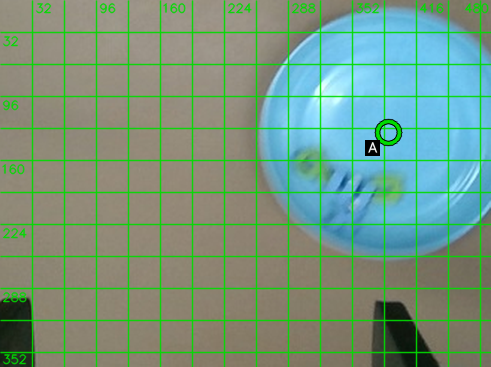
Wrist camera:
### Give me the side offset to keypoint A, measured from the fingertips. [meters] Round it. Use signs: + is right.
+0.14

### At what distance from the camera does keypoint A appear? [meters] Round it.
0.49

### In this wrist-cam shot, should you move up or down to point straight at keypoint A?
up

